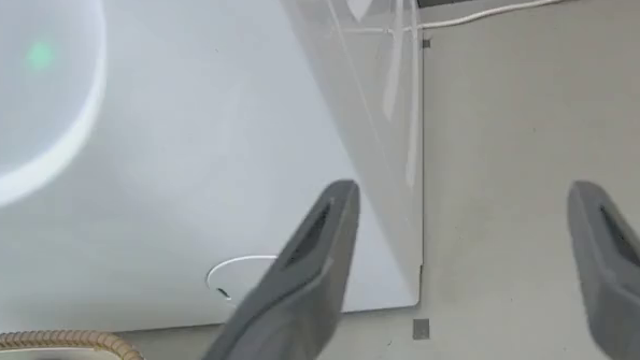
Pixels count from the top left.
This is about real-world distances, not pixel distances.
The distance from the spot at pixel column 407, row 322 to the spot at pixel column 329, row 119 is 28.2 cm.
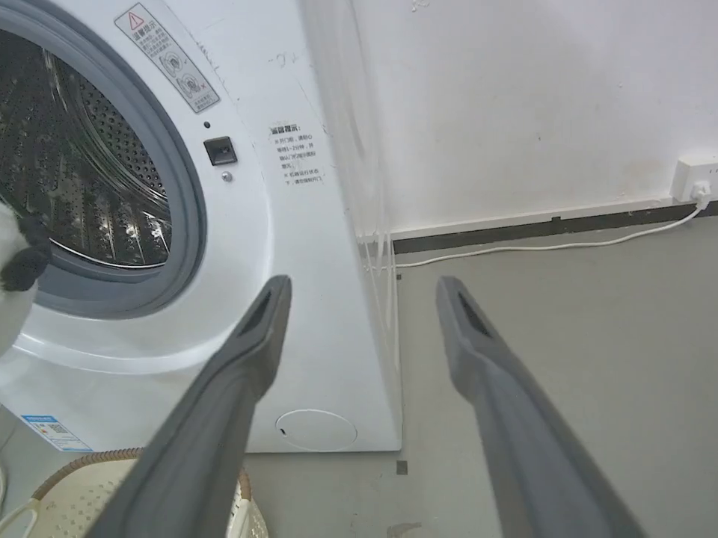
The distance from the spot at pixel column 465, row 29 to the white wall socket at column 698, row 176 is 60.0 cm.
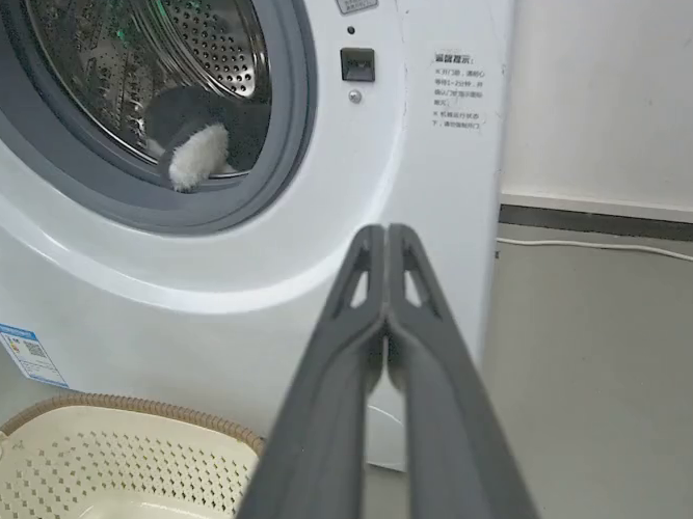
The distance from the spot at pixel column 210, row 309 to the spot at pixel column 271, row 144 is 19.9 cm.
